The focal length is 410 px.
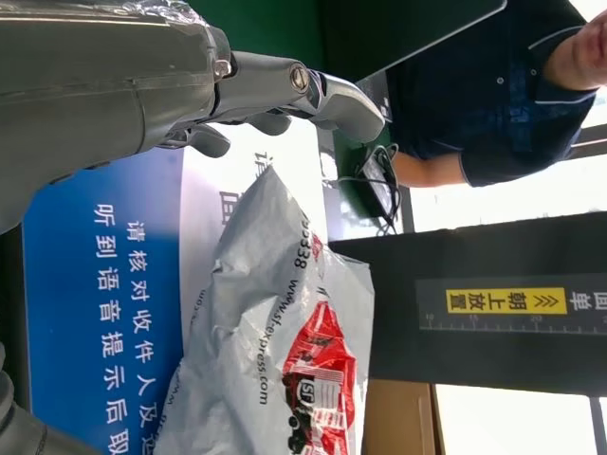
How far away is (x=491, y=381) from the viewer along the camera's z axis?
368mm

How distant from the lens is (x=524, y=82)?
89.6 centimetres

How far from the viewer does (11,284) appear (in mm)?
179

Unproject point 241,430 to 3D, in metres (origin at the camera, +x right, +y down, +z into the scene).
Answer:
(-0.032, 0.106, 0.209)

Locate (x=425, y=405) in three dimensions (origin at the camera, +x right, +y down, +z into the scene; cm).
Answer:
(13.2, 19.3, 44.9)

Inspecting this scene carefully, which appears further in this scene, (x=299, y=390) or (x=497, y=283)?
(x=497, y=283)

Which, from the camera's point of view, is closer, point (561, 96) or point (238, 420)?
point (238, 420)

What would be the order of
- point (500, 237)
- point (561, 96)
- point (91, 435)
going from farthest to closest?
point (561, 96) > point (500, 237) > point (91, 435)

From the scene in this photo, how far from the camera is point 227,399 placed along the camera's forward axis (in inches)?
8.41

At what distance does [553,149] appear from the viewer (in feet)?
2.976

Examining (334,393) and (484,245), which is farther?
(484,245)

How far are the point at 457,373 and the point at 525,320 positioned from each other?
0.077 m

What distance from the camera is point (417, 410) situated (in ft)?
1.485

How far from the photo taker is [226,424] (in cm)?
21.2

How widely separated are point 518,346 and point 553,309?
0.140ft

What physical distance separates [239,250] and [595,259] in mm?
282

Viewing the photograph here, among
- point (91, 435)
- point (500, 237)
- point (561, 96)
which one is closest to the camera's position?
point (91, 435)

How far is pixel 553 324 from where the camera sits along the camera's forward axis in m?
0.345

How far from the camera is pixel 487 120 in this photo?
952mm

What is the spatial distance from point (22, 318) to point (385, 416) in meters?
0.407

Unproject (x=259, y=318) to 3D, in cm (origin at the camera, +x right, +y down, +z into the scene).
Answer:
(-2.5, 5.0, 22.5)

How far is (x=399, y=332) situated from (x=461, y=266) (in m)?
0.088
